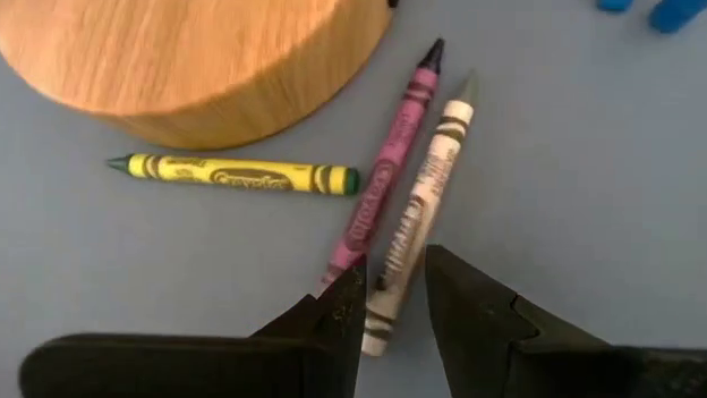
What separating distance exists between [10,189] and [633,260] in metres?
0.217

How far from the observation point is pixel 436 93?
118 millimetres

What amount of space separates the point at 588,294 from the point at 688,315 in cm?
2.4

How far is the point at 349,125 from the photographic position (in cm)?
12.2

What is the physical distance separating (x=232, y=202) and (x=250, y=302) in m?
0.034

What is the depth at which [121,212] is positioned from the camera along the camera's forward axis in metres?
0.132

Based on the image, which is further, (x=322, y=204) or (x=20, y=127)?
(x=20, y=127)

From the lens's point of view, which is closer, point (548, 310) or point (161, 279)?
point (548, 310)

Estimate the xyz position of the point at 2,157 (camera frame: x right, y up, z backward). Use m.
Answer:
(-0.141, 0.017, -0.147)

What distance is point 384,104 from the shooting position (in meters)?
0.121

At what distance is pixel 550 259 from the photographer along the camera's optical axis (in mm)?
103

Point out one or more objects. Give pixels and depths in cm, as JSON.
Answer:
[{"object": "grey crayon", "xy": [426, 197], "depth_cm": 10.6}]

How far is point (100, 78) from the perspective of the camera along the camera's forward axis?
0.105 meters

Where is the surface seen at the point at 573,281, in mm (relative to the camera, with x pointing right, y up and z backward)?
(61, -23, -101)

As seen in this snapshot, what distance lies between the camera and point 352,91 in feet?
0.406

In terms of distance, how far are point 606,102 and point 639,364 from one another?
0.324 ft

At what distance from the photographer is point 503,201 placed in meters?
0.108

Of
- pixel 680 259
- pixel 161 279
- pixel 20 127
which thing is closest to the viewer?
pixel 680 259
